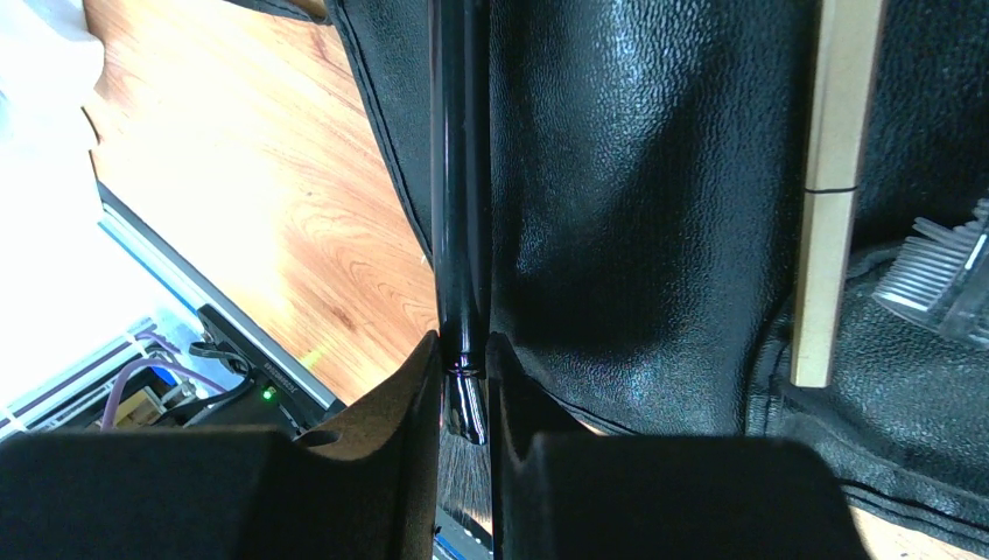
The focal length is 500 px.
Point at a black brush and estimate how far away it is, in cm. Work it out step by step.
Position in the image: (471, 233)
Edge pixels: (433, 260), (490, 260)
Size in the image = 490 - 433 = 57 px
Real size ~ 1.4 cm
Distance from the camera = focal length * real size / size in the image = 500 * 1.4 / 57 = 12.3 cm
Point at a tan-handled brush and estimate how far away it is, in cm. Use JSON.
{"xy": [833, 134], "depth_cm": 7.1}
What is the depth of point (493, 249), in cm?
13.7
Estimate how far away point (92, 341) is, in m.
0.636
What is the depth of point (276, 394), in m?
0.396
